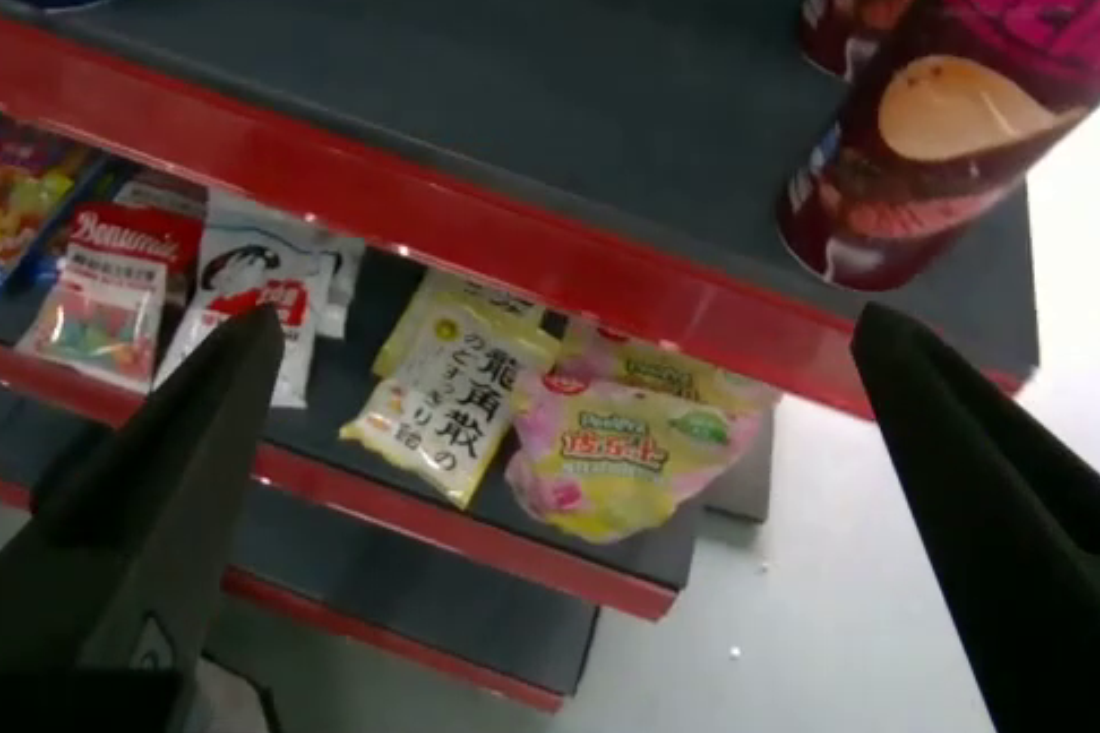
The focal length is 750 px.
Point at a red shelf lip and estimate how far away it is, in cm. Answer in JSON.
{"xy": [64, 84], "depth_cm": 31.4}
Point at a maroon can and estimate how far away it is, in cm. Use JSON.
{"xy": [1035, 26], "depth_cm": 20.0}
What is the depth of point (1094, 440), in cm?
139.2
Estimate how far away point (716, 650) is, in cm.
114.1
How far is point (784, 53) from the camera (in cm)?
37.2
